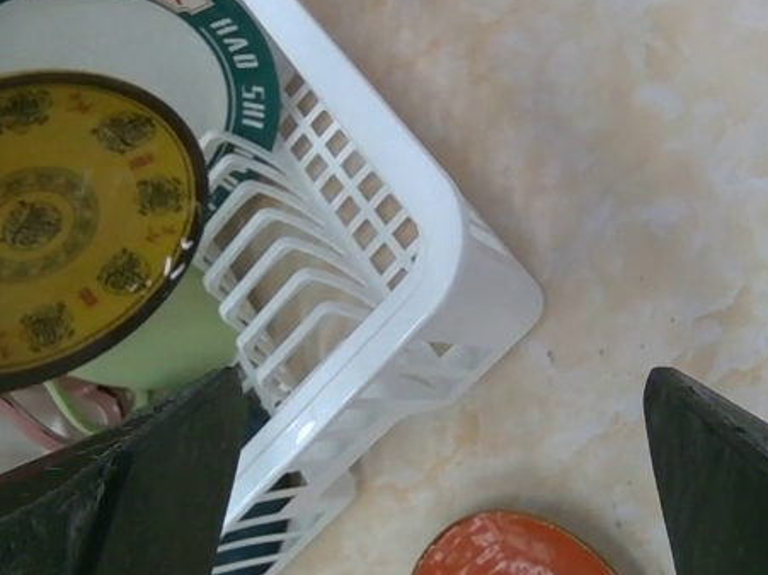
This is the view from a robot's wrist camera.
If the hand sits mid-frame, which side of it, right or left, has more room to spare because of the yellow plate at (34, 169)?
Right
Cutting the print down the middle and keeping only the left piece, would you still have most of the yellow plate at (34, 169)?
Yes
